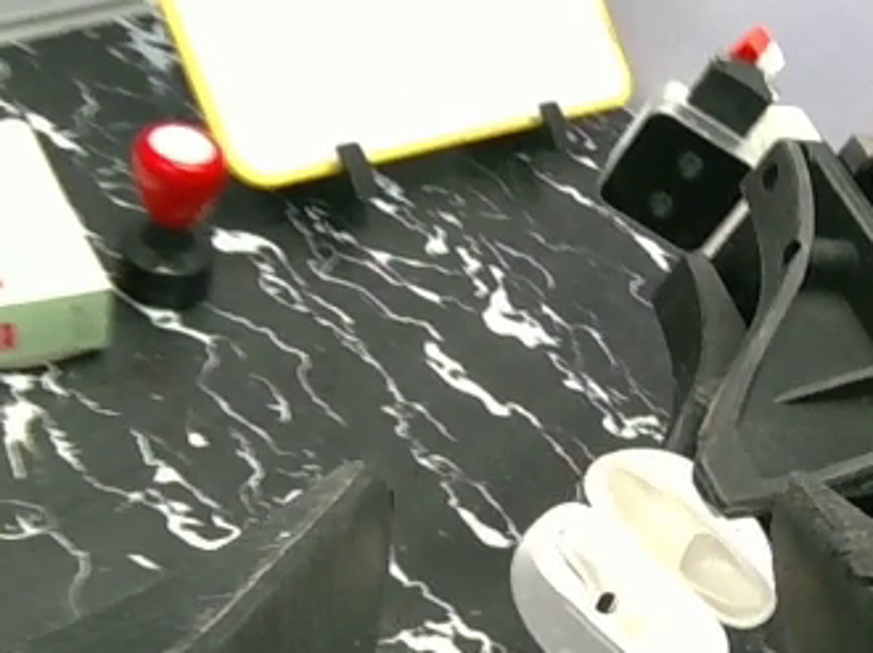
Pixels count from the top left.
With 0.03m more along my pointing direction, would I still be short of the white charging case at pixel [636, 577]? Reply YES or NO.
NO
